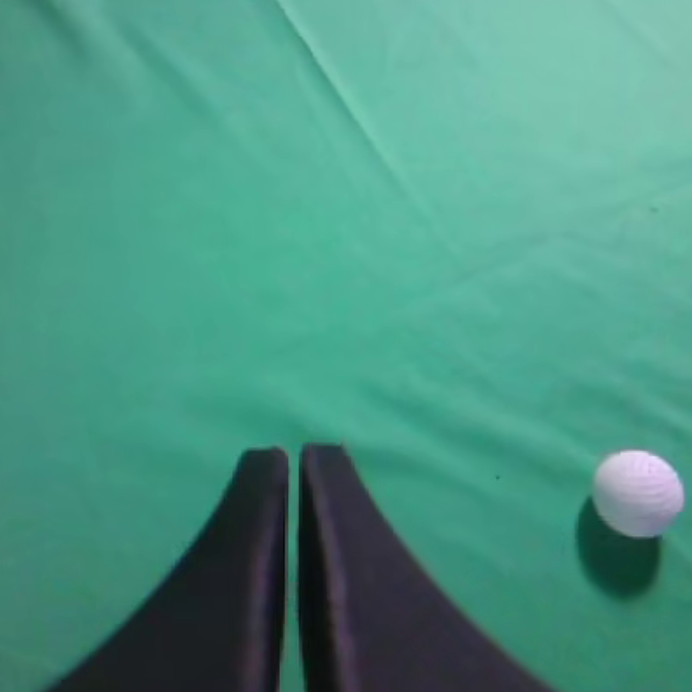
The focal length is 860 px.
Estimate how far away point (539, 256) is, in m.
0.49
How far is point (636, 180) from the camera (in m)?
0.53
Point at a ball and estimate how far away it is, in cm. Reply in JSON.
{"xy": [640, 491], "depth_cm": 38.3}
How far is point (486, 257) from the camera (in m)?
0.49
